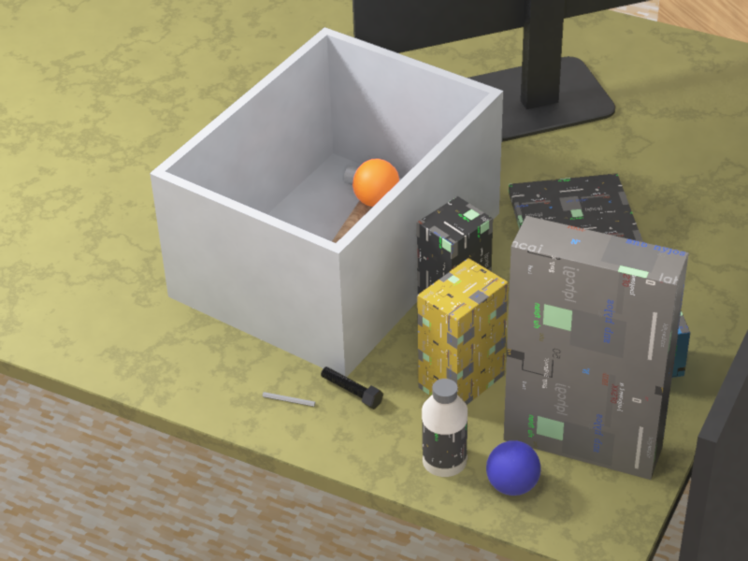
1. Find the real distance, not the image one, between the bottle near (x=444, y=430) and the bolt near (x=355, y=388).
0.19 m
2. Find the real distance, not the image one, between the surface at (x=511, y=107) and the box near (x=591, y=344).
0.76 m
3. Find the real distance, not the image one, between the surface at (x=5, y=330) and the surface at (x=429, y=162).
0.63 m
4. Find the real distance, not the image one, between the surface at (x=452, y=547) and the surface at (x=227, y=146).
1.03 m
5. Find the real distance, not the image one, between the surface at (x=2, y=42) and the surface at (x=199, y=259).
0.79 m
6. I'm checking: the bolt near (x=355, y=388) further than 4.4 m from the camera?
Nope
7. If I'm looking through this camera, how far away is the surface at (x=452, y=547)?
3.00 m
